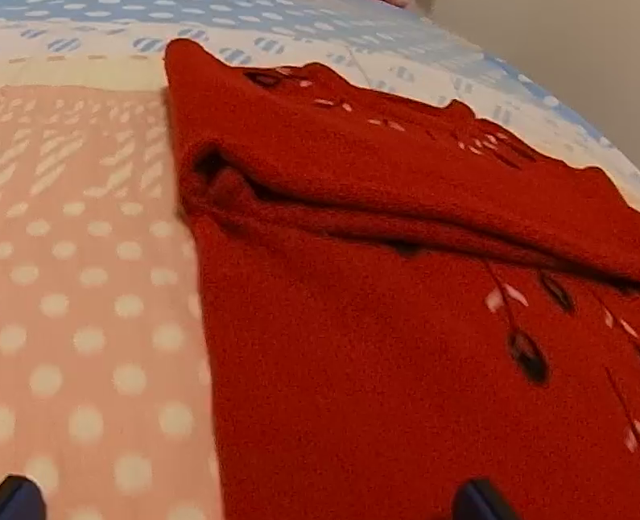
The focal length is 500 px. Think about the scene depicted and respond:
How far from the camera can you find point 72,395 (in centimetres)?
11.9

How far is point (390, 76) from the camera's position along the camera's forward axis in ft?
1.596

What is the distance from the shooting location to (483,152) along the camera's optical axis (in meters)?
0.386

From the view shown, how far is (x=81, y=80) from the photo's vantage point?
30.3cm

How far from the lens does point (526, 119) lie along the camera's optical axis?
0.536 m

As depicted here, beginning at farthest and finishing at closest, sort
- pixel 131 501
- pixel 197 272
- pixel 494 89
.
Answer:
pixel 494 89, pixel 197 272, pixel 131 501

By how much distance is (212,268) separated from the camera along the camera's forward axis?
0.539ft

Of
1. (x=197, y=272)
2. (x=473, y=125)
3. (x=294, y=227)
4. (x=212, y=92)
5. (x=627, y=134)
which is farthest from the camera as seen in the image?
(x=627, y=134)

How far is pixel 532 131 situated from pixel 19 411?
1.788 feet

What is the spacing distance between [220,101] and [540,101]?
0.701m

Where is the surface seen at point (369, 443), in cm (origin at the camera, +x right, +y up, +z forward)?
(1.5, -5.0, 13.0)

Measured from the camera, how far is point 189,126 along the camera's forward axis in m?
0.208

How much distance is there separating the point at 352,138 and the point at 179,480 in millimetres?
199

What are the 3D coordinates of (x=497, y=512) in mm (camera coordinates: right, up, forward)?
(40, -51, 90)

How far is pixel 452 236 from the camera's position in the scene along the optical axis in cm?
22.3

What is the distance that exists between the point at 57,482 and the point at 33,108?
24.4cm

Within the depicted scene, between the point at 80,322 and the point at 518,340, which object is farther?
the point at 518,340

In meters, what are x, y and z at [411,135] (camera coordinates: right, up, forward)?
(0.066, 0.089, 0.337)

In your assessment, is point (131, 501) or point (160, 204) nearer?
point (131, 501)

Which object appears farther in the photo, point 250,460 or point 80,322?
point 80,322

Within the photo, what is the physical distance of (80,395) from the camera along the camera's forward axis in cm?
12.0

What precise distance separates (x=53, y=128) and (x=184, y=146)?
0.338 ft

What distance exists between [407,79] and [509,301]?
14.05 inches
